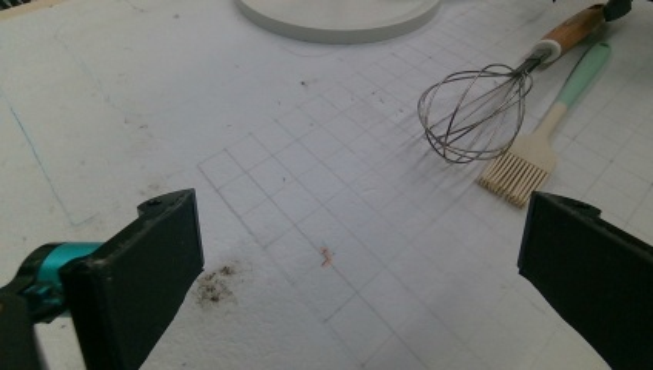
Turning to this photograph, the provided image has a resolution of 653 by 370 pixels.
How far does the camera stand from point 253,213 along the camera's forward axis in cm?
18.3

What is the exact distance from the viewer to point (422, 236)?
0.176m

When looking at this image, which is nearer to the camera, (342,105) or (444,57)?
(342,105)

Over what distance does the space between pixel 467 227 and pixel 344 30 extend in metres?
0.185

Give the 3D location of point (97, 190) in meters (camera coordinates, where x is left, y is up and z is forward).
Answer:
(0.132, -0.003, 0.191)

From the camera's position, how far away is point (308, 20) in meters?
0.279

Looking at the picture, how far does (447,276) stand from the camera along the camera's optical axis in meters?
0.163

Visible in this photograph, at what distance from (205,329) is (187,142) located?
0.117m

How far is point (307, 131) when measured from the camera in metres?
0.219

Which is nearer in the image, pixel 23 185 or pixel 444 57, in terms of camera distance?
pixel 23 185

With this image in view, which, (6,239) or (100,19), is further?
(100,19)

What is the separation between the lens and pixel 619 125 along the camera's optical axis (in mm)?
227

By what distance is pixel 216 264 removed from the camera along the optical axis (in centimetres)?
16.6

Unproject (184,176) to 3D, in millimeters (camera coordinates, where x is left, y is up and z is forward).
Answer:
(84, 5, 197)

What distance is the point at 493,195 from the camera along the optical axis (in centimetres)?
19.2

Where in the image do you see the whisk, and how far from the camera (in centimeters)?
(473,116), 22.9 centimeters

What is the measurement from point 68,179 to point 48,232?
35mm

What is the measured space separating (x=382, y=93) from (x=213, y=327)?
18.5cm
